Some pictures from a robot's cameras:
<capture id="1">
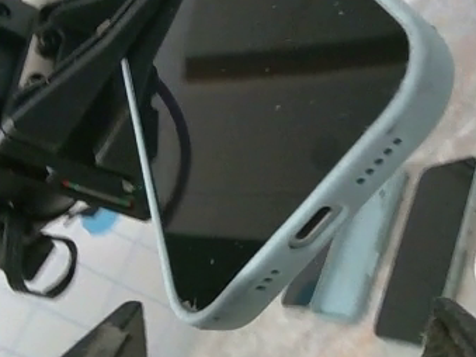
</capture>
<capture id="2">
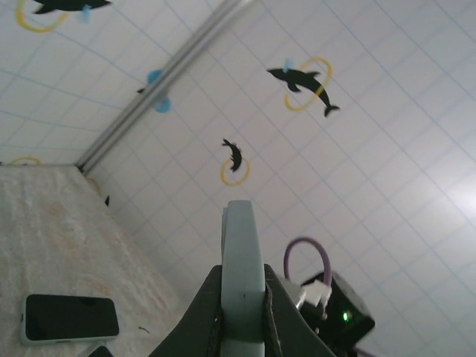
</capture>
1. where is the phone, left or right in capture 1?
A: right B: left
A
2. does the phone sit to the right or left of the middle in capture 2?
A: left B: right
A
